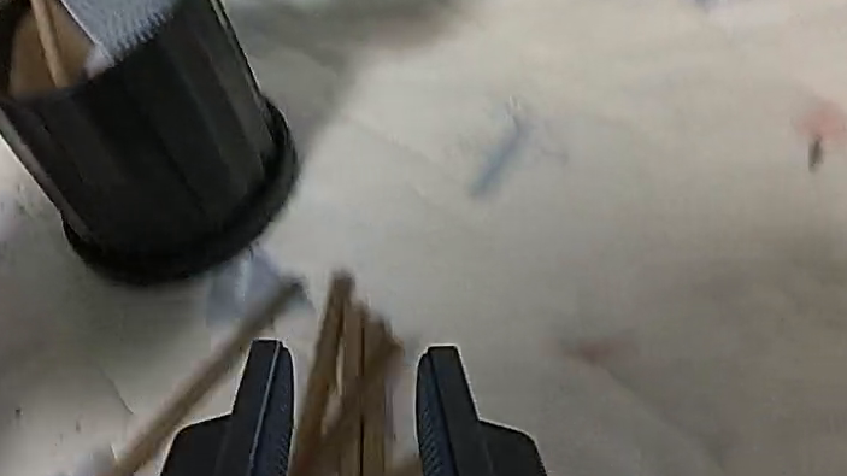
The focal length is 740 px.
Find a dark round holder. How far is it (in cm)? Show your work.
Pixel: (162, 158)
Endpoints: (37, 181), (240, 47)
Size in pixels = √((240 − 37)² + (181 − 47)²) = 243 px
Real size ≈ 9.4 cm
Depth = focal length × real size / size in pixels = 740 × 9.4 / 243 = 28.6 cm
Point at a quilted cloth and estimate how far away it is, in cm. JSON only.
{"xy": [777, 212], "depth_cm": 25.1}
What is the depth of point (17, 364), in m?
0.295
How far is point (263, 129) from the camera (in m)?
0.312
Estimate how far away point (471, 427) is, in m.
0.100
